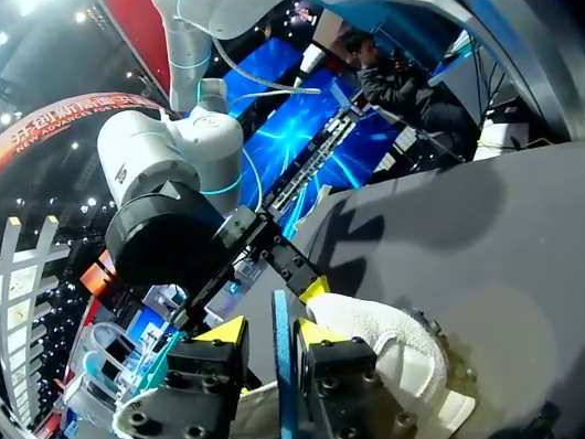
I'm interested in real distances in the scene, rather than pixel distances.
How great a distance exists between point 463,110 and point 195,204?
1.28 m

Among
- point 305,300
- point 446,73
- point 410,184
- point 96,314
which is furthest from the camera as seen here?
point 96,314

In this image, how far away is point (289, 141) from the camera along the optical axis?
2.38 meters

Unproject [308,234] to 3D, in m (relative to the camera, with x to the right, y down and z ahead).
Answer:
(0.050, 0.046, 0.730)

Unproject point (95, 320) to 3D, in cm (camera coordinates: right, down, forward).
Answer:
(-520.2, 258.5, 408.0)

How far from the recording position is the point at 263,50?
2134 mm

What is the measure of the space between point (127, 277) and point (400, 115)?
1571 millimetres

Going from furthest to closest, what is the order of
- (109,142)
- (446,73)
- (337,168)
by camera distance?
(337,168) > (446,73) > (109,142)

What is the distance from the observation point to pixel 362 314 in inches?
4.41

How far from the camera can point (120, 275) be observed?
12.3cm

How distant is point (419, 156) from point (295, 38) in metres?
4.70

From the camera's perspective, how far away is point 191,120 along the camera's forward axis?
0.29m

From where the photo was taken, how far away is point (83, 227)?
4.52m

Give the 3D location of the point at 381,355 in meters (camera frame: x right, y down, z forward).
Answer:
(0.046, 0.067, 0.097)

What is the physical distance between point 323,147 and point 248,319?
2.17 metres

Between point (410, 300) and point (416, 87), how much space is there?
1422mm

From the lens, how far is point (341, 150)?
2.42 metres

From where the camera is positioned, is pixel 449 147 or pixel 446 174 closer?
pixel 446 174

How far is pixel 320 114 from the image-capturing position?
2.35 metres

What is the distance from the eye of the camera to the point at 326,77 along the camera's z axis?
224.2cm

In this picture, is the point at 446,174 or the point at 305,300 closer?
the point at 305,300

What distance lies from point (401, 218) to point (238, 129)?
273 mm

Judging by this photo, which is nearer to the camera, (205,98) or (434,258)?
(434,258)
